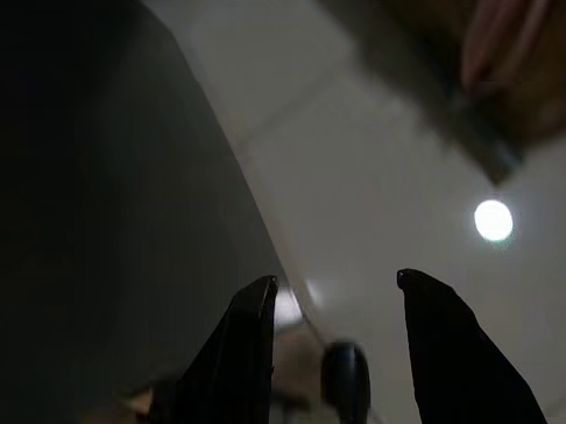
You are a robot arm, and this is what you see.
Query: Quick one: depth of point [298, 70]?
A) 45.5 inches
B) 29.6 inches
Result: B)
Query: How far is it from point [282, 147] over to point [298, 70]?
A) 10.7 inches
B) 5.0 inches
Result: B)
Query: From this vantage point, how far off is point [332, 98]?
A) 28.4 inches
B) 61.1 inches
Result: A)
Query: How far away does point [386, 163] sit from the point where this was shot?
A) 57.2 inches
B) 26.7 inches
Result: B)
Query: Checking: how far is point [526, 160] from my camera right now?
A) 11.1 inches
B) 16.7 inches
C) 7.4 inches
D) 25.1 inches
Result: D)
